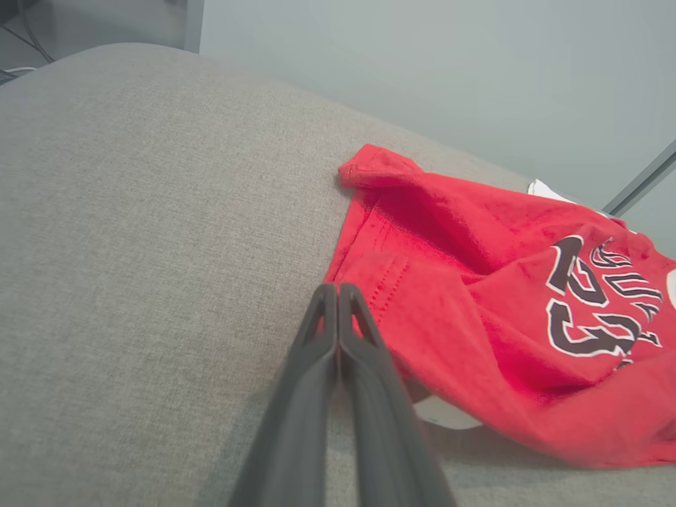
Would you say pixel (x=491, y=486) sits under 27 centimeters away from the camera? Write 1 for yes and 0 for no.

1

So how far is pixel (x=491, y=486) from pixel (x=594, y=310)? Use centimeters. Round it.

15 centimeters

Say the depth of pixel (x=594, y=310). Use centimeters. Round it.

23 centimeters

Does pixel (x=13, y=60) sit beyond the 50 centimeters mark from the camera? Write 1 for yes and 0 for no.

1

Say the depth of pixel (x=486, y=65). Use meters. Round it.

0.62 meters

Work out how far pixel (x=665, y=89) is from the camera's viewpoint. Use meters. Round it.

0.60 meters

